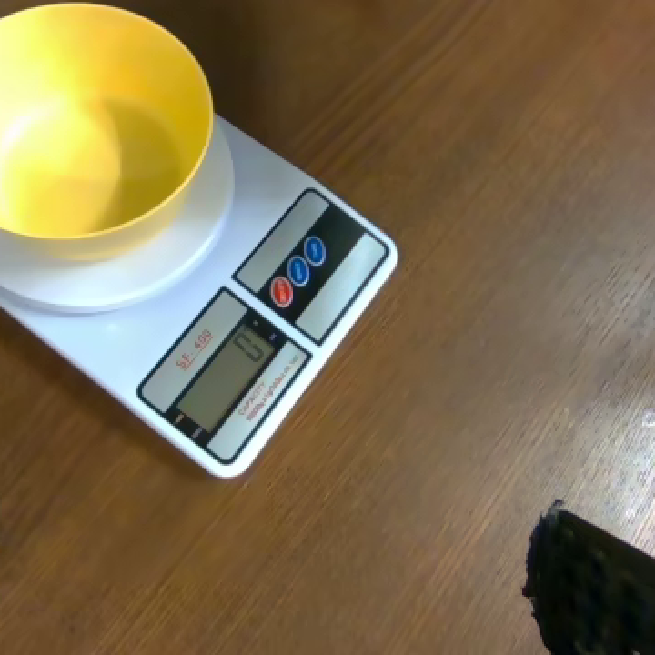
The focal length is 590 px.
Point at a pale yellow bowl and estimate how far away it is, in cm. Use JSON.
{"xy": [71, 115], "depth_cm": 29.7}
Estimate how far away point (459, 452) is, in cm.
29.6
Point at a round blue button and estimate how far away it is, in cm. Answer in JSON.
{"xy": [313, 246], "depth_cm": 30.6}
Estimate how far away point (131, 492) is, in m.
0.28
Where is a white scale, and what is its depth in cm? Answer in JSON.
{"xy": [201, 321], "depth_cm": 28.7}
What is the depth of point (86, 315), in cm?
28.3
